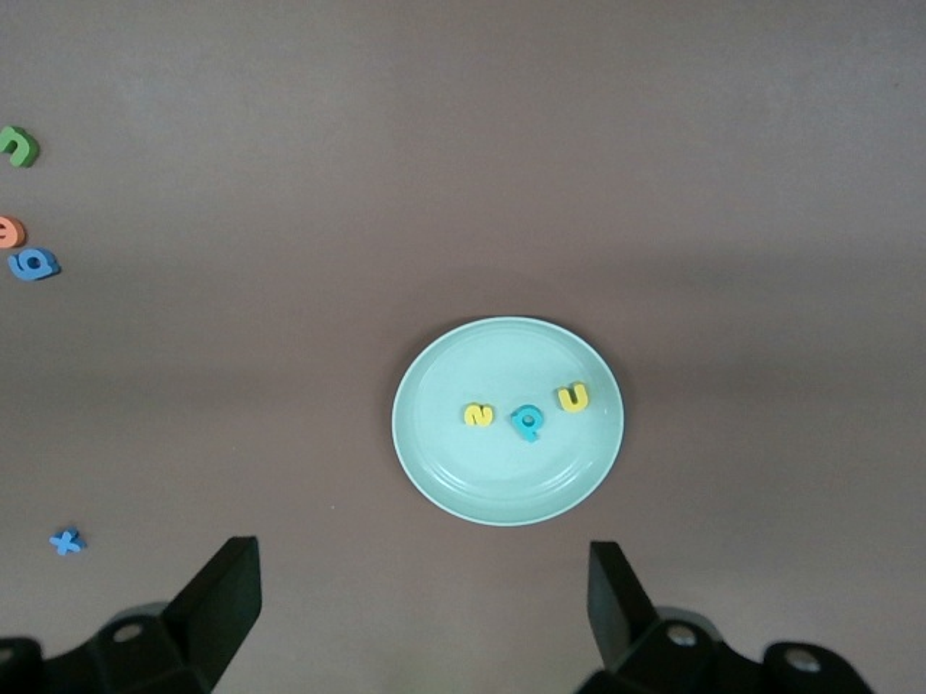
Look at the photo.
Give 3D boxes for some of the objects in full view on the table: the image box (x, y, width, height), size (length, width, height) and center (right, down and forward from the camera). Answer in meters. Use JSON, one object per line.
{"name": "turquoise plate", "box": [392, 317, 232, 209], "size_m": [0.193, 0.192, 0.020], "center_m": [0.038, 0.069, 0.497]}

